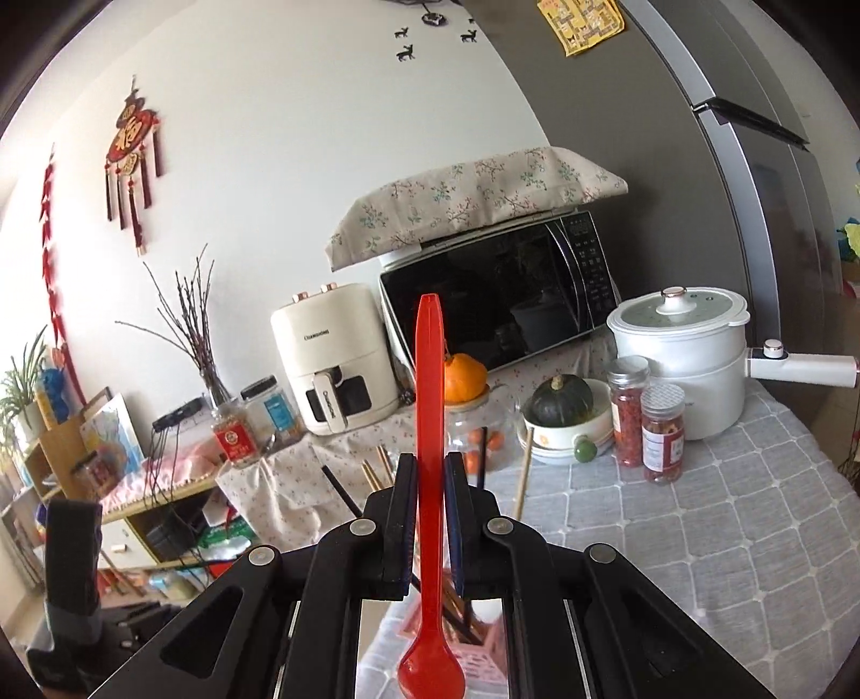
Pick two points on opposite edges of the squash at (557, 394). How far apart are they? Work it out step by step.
Physical span ≈ 7.5 cm
Opposite edges: (557, 375), (557, 427)
Span in pixels = 427 - 375 = 52 px
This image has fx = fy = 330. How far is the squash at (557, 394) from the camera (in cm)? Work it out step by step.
Depth = focal length × physical span / span in pixels = 330 × 7.5 / 52 = 47.6 cm
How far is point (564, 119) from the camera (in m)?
0.643
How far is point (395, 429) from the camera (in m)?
0.660
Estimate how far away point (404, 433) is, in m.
0.662
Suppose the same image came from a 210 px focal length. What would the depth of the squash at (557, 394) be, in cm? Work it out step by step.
Depth = focal length × physical span / span in pixels = 210 × 7.5 / 52 = 30.3 cm
